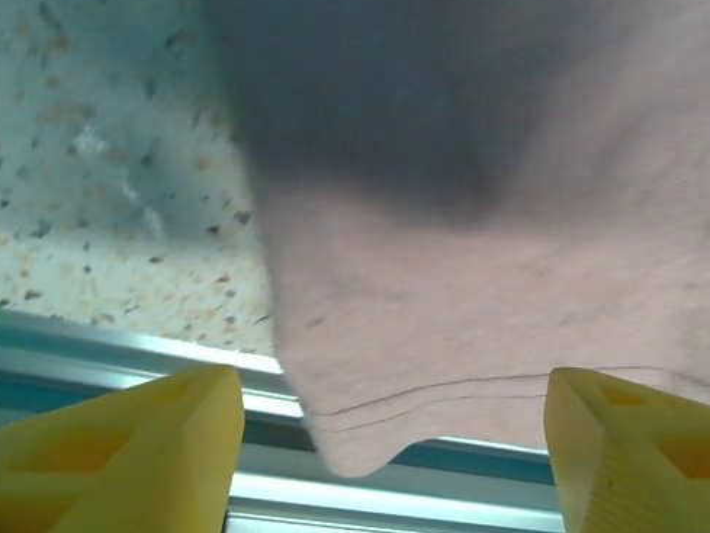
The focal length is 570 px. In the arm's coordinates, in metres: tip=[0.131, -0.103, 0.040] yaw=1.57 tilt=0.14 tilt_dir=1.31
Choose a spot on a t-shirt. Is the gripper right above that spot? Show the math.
T-shirt: pixel (545, 202)
Going straight down, the gripper lands at: (372, 275)
Error right in the image ≈ 0.036 m
Error up in the image ≈ 0.016 m
Image right, in the arm's axes = (cos(yaw), sin(yaw)) = (cos(1.57), sin(1.57)) = (0.001, 1.000)
Image up, in the arm's axes = (-sin(yaw), cos(yaw)) = (-1.000, 0.001)
Move = error right × image right + error up × image up = 0.036 × (0.001, 1.000) + 0.016 × (-1.000, 0.001) = (-0.016, 0.036) m
Target = tip + move = (0.131, -0.103) + (-0.016, 0.036) = (0.115, -0.067) m
Distance to move = √((-0.016)² + 0.036²) = 0.039 m
Lined up (within 0.02 m)? 0.039 ≥ 0.02, so no
